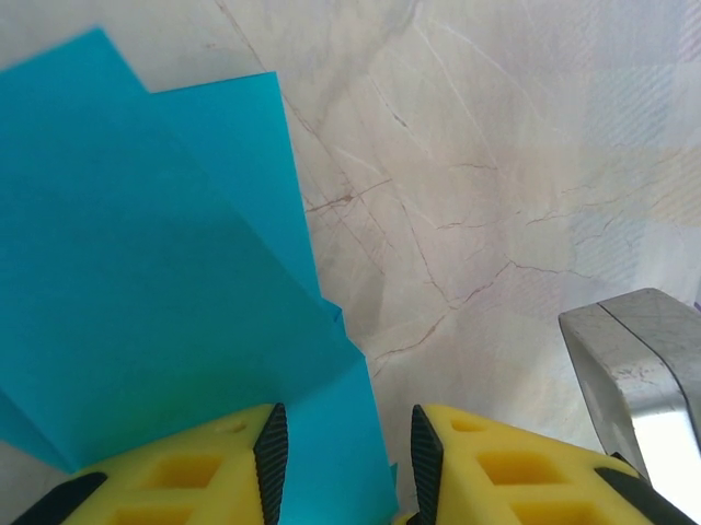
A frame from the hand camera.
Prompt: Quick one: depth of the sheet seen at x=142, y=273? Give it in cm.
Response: Somewhere near 6.6 cm.

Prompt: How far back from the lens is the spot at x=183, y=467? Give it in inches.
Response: 2.7 in, roughly.

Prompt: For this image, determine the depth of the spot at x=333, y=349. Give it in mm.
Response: Roughly 98 mm from the viewpoint.

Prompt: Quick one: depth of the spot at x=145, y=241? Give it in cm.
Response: It's 6.5 cm away.

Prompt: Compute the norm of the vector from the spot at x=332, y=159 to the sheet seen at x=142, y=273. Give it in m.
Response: Somewhere around 0.044 m.

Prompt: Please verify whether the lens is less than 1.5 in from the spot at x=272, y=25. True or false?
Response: False.

